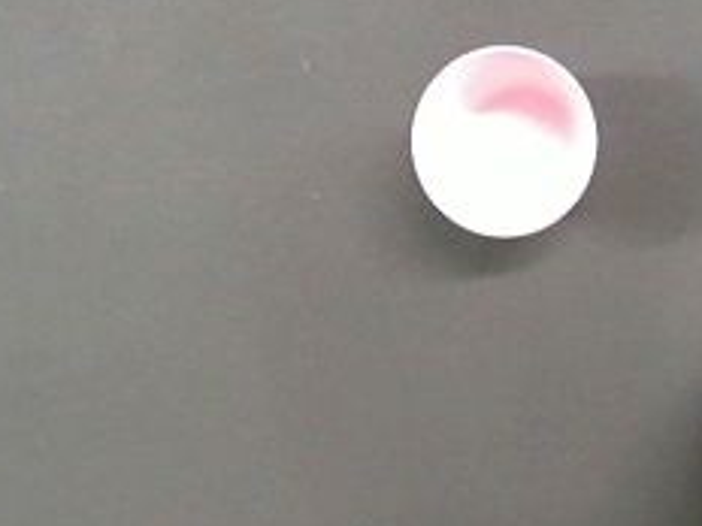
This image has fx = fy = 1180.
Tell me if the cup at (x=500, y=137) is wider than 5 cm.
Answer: Yes
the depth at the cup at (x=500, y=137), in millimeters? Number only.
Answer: 523
